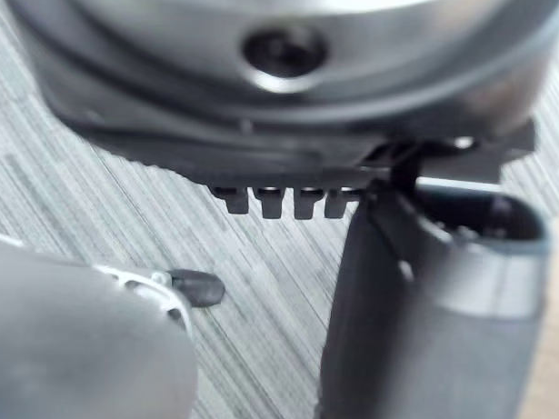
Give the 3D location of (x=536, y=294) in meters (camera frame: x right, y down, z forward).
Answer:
(0.044, 0.015, 0.043)

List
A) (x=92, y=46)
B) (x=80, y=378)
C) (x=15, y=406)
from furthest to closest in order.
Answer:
(x=80, y=378) > (x=15, y=406) > (x=92, y=46)

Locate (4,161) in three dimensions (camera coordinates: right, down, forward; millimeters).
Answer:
(-513, -89, 523)

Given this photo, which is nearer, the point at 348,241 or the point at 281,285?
the point at 348,241

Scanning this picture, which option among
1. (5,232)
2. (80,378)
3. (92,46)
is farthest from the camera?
(5,232)

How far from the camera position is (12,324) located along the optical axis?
0.302 ft

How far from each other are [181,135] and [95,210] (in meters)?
0.61

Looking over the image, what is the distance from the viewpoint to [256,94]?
0.05 meters

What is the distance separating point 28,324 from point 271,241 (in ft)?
1.83

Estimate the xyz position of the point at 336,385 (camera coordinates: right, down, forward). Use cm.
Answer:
(1.3, 4.0, 5.9)

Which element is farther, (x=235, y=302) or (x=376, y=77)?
(x=235, y=302)

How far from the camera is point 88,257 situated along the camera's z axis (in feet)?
1.77

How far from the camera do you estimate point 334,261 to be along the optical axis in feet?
2.27

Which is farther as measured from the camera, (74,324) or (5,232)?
(5,232)

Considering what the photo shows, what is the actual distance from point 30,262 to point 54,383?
0.08 metres

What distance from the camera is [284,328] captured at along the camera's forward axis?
62.7 cm

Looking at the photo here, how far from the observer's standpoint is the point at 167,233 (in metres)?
0.58

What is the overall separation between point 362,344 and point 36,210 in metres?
0.67

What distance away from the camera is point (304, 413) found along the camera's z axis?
609mm

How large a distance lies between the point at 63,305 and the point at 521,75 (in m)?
0.17

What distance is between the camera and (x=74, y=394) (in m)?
0.09

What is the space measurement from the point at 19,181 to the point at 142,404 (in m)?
0.60

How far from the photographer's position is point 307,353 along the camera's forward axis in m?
0.63
